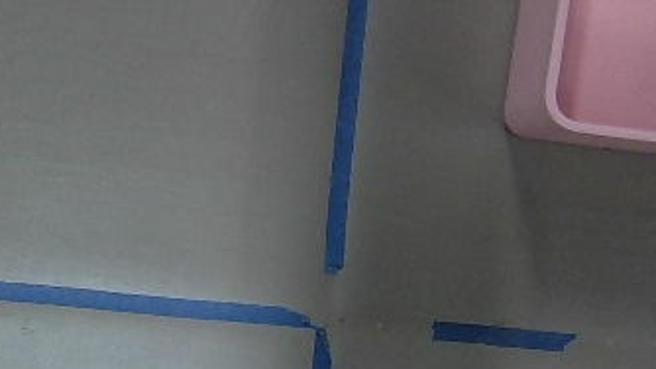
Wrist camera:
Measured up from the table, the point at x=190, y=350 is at 0 cm.
